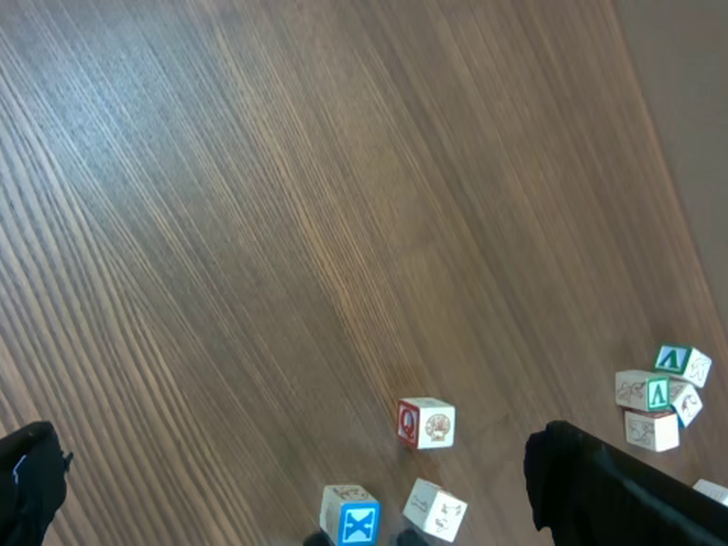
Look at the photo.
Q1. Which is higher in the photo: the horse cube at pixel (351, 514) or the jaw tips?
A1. the jaw tips

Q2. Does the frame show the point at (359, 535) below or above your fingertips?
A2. below

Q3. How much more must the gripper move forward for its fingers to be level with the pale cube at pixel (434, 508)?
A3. 0.172 m

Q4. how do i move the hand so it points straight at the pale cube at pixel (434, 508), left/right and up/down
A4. 0.096 m to the right, 0.235 m down

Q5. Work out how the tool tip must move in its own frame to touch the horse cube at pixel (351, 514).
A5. 0.033 m to the right, 0.217 m down, 0.153 m forward

